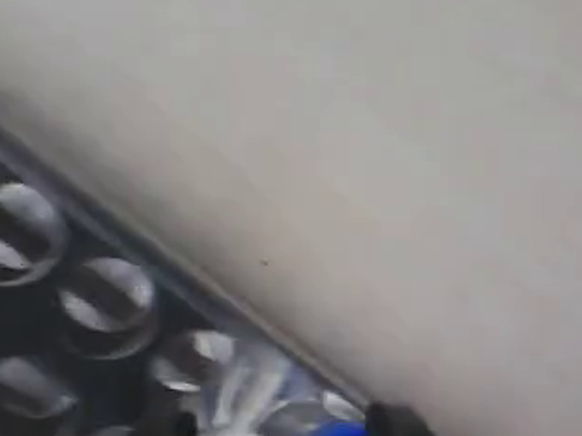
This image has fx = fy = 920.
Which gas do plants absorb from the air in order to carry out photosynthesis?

Plants absorb carbon dioxide.

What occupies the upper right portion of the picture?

It is a plain, pale, off-white surface.

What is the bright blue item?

It is a small, smooth blue object that may be a cap, though it is only partly visible.

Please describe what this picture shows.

The picture is a blurry close-up of a dark area with several round, shiny, translucent shapes at the lower left, a bright blue object at the bottom edge, and a plain pale surface filling the upper right.

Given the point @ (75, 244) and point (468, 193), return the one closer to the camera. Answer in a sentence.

The point @ (75, 244) is closest.

